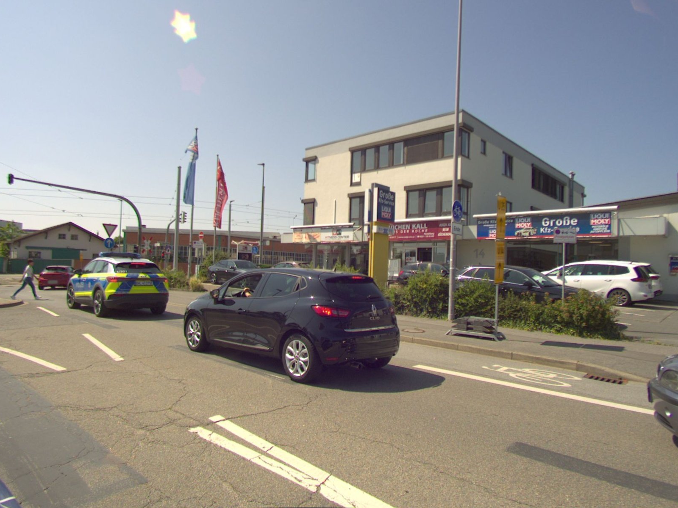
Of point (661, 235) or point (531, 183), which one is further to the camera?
point (531, 183)

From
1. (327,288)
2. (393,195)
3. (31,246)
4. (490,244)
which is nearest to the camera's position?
(327,288)

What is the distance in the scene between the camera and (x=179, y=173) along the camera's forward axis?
2899 cm

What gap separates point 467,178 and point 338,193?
995cm

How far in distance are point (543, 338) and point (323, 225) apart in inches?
999

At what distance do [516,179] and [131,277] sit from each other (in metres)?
30.3

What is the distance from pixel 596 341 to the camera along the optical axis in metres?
9.49

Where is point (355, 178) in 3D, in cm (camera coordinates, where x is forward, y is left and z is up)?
(3208, -118, 556)

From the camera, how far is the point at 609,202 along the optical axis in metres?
21.3

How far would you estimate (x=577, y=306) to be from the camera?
10.1m

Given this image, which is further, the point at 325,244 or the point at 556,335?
the point at 325,244

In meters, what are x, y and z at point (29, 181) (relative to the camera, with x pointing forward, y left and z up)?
(25.37, 19.63, 4.49)

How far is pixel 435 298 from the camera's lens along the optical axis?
39.7ft

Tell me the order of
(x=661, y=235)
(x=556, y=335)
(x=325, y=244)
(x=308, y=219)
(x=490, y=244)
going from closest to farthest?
1. (x=556, y=335)
2. (x=661, y=235)
3. (x=490, y=244)
4. (x=325, y=244)
5. (x=308, y=219)

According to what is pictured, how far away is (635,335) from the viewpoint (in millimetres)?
10384

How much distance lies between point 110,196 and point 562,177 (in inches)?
1591

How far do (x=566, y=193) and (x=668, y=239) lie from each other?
25804mm

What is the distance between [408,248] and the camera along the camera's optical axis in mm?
27265

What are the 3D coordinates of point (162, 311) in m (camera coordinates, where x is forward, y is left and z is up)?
(11.67, 5.01, -1.58)

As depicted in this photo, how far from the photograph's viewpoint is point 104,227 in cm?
2257

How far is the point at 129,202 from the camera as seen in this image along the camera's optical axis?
29.2 metres

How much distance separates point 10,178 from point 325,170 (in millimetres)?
21378

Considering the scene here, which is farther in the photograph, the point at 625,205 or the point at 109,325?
the point at 625,205
